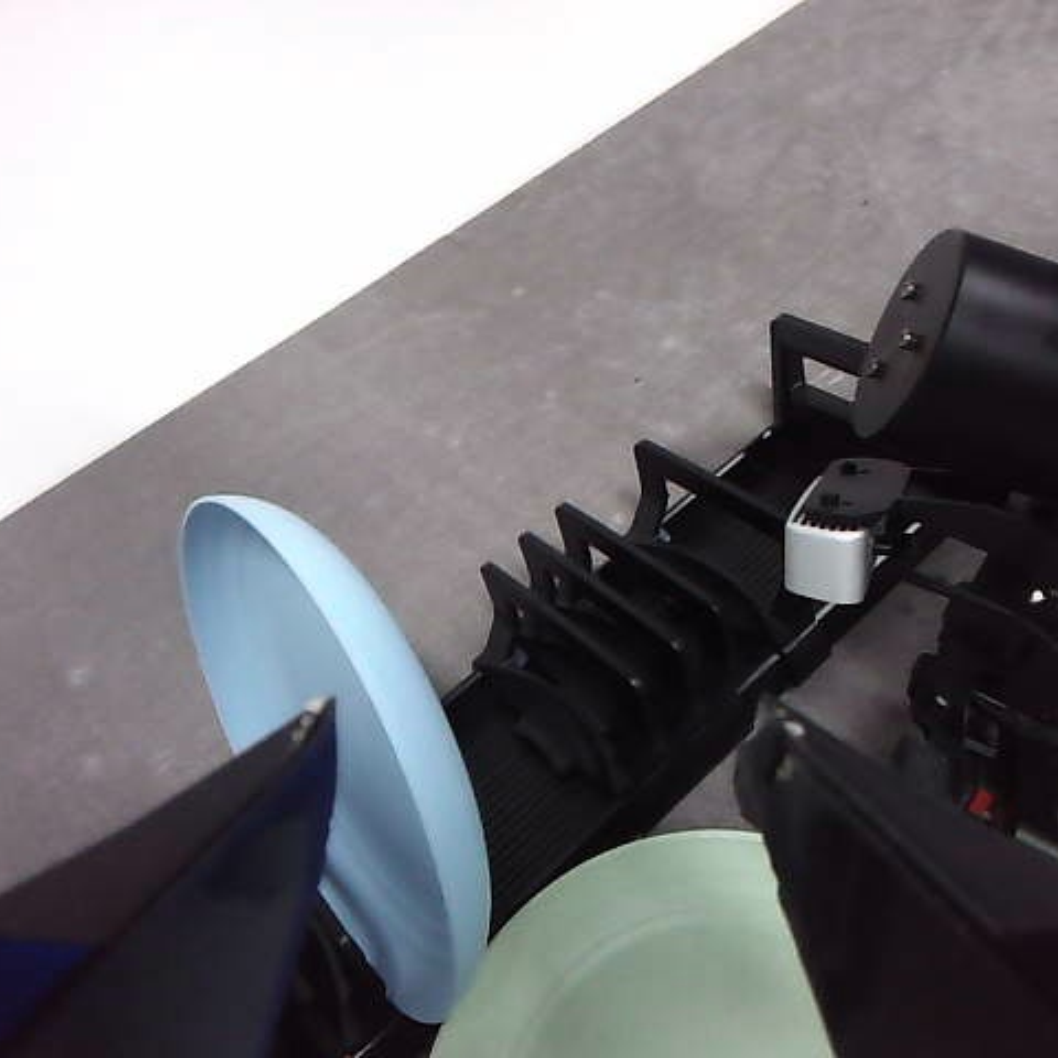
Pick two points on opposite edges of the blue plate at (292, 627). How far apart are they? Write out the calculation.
Real size: about 18.7 cm
Edge pixels: (200, 500), (479, 954)
Apparent size = sqrt((479 - 200)^2 + (954 - 500)^2) = 533 px
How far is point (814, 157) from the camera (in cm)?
79.1
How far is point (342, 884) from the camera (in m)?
0.419
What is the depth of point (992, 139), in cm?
74.1
